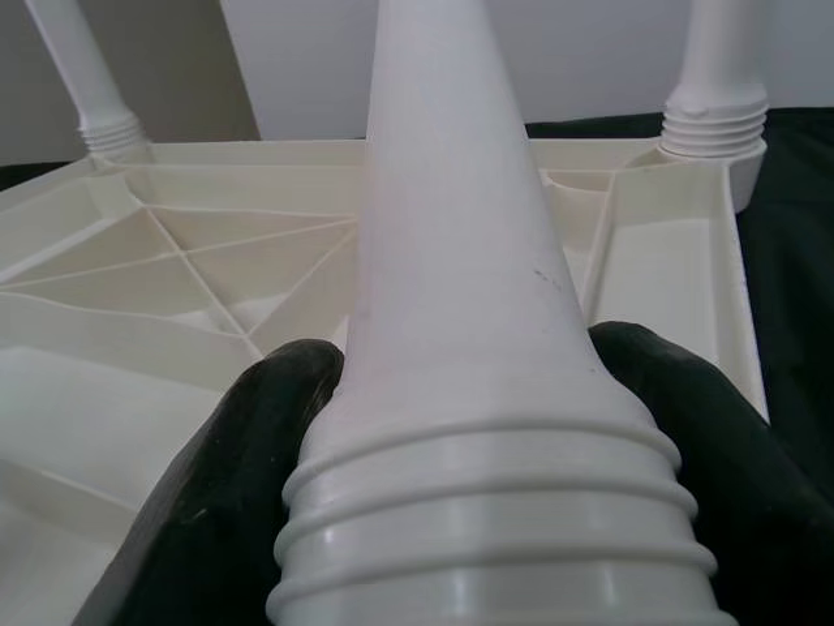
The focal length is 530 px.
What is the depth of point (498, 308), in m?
0.07
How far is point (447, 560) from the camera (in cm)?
5.4
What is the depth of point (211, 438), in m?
0.06
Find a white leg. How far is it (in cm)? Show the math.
Location: (108, 127)
Edges: (64, 82), (105, 61)
Size in pixels = √((105 - 64)² + (82 - 61)²) = 46 px
Physical size ≈ 3.4 cm
Distance = focal length · physical size / size in pixels = 530 · 3.4 / 46 = 39.2 cm
